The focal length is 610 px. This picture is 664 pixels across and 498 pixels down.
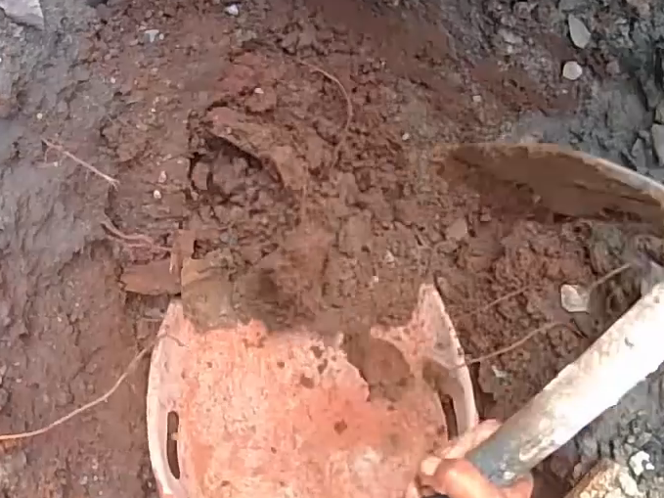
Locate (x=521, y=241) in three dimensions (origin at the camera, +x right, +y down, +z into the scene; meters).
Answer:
(0.227, -0.015, 0.701)

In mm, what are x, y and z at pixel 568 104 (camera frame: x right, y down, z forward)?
(270, -175, 648)

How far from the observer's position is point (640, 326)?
287 mm

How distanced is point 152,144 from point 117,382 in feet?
0.913

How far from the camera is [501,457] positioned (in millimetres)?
344

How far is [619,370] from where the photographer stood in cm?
29.6

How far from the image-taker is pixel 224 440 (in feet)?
2.528

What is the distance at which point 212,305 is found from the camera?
2.487 ft

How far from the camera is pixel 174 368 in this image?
2.410 feet

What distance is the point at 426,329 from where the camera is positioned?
0.781m

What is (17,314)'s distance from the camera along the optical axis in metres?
0.552

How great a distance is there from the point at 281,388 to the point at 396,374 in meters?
0.248

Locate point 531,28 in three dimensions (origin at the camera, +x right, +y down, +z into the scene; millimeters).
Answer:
(211, -241, 590)

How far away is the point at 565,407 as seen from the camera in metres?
0.317
